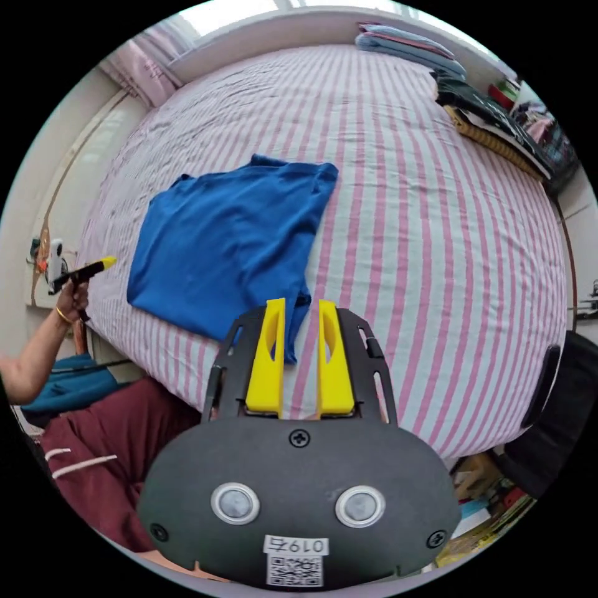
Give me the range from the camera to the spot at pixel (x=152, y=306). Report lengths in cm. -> 29.7 centimeters
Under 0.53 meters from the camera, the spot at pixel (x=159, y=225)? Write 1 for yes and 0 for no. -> 1
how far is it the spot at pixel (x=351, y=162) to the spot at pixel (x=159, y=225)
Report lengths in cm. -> 43.4 centimeters
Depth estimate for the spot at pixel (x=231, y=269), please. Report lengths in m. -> 0.250 meters
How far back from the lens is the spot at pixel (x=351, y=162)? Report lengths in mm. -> 222 millimeters
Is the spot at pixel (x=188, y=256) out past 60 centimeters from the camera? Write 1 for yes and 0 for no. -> 0
